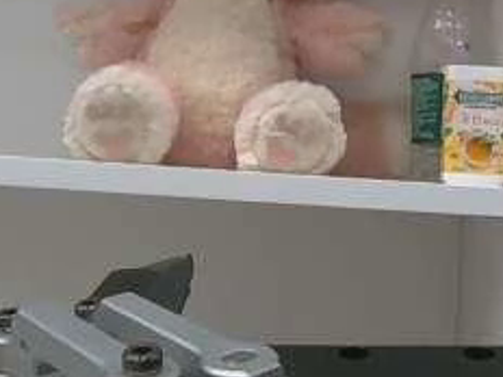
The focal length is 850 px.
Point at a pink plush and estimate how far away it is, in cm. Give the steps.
Position in the image: (202, 61)
Edge pixels: (110, 2), (383, 20)
Apparent span = √((383 - 110)² + (20 - 2)²) = 274 px
Physical span ≈ 20.8 cm
Distance from the camera = focal length · physical span / apparent span = 850 · 20.8 / 274 = 64.5 cm
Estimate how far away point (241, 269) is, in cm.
74.0
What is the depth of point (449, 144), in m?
0.558
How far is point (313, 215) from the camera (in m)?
0.748
